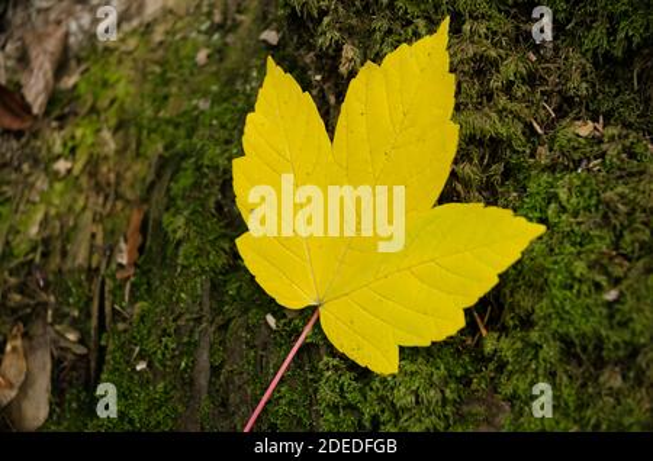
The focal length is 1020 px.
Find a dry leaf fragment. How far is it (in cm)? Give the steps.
Position in the image: (34, 380)
Edge pixels: (26, 429), (44, 313)
Size in the image = sqrt((44 - 26)^2 + (429 - 313)^2) = 117 px
Real size: about 4.4 cm
Distance from the camera = focal length * real size / size in the image = 1020 * 4.4 / 117 = 38.4 cm
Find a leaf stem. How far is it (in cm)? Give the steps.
Position in the image: (282, 371)
Edge pixels: (245, 431), (318, 308)
Size in the image = sqrt((318 - 245)^2 + (431 - 308)^2) = 143 px
Real size: about 4.6 cm
Distance from the camera = focal length * real size / size in the image = 1020 * 4.6 / 143 = 32.8 cm
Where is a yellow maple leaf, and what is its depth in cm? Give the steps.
Position in the image: (373, 158)
Edge pixels: (272, 60), (414, 344)
Size in the image = sqrt((414 - 272)^2 + (344 - 60)^2) = 318 px
Real size: about 9.7 cm
Distance from the camera = focal length * real size / size in the image = 1020 * 9.7 / 318 = 31.1 cm
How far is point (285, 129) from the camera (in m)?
0.32
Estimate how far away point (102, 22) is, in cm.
46.4
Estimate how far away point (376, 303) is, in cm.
31.1
